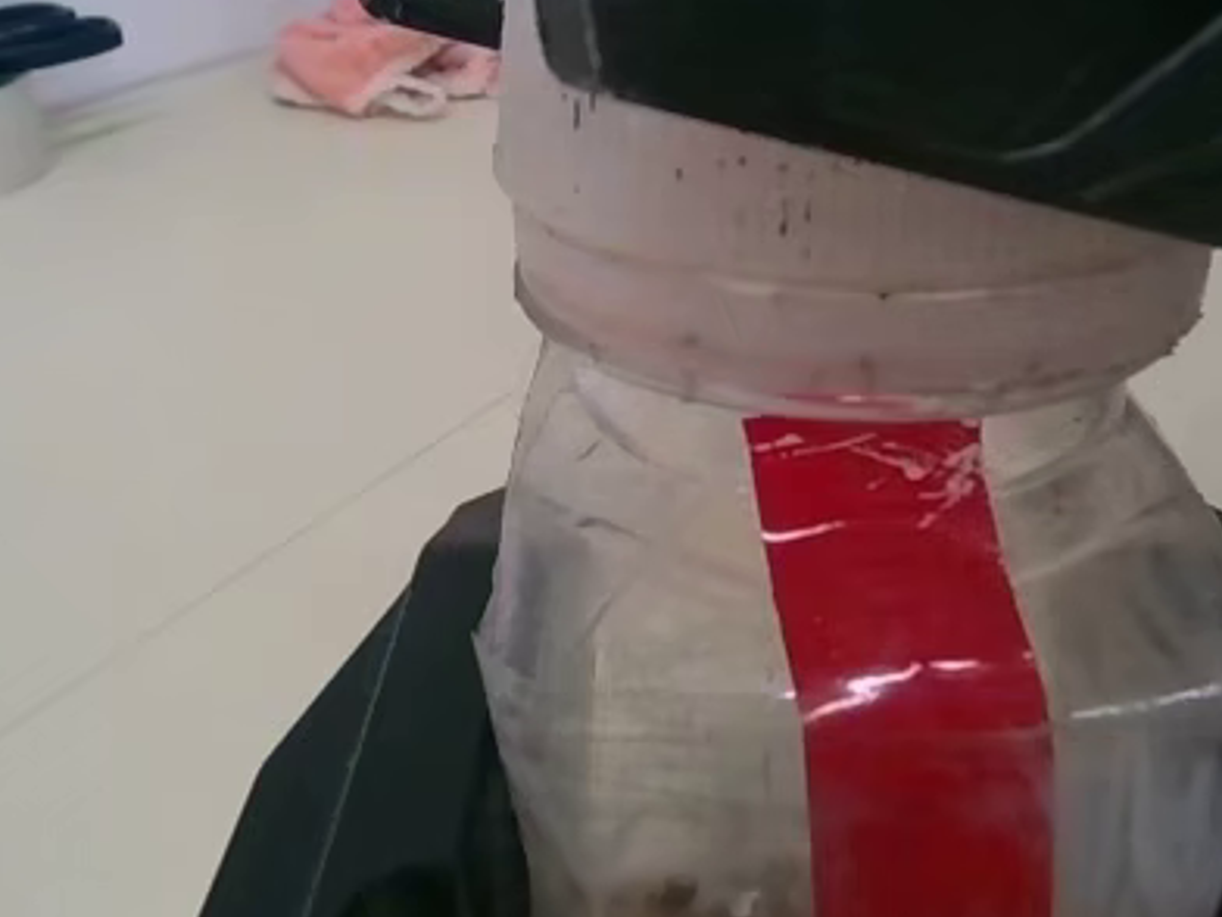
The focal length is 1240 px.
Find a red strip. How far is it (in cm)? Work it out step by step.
Location: (914, 831)
Opposite edges: (812, 789), (1050, 761)
Span in pixels = √((1050 - 812)² + (789 - 761)²) = 240 px
Actual span ≈ 1.1 cm
Distance = focal length × actual span / span in pixels = 1240 × 1.1 / 240 = 5.7 cm
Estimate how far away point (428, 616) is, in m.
0.072
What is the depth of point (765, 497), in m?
0.060
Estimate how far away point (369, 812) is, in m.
0.061
